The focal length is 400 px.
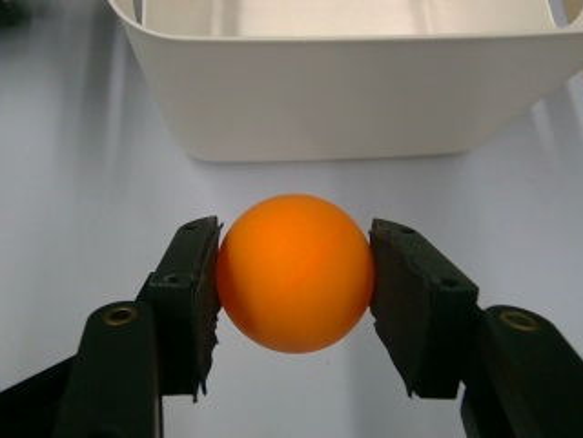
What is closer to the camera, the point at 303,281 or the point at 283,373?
the point at 303,281

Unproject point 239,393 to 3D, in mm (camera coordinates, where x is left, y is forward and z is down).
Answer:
(35, 261, 116)

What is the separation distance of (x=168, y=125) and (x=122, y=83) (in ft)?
0.332

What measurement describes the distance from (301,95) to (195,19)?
18.0 centimetres

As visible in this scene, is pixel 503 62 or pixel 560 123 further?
pixel 560 123

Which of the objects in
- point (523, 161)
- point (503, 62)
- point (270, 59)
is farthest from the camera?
point (523, 161)

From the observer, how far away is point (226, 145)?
26.5cm

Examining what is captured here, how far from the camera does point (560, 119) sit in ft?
1.151

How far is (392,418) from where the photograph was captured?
10.61 inches

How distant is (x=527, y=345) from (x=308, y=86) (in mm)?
165

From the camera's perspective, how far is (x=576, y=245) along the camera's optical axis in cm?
32.1

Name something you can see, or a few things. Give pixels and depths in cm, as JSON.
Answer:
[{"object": "orange ball", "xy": [294, 272], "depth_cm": 7.2}]

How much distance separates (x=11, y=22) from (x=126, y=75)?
0.115 meters

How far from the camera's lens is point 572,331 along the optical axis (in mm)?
302

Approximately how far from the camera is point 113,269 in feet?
0.894

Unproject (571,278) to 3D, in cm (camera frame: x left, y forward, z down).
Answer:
(-20.6, 31.3, 4.4)

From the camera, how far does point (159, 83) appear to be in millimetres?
195

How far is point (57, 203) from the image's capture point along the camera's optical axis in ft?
0.919
